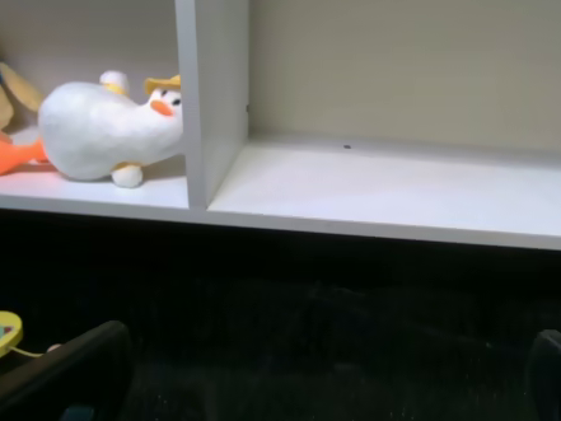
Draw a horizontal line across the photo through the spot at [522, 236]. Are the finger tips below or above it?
Below.
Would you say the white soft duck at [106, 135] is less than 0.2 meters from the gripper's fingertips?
No.
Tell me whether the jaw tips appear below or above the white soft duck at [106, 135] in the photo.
Below.
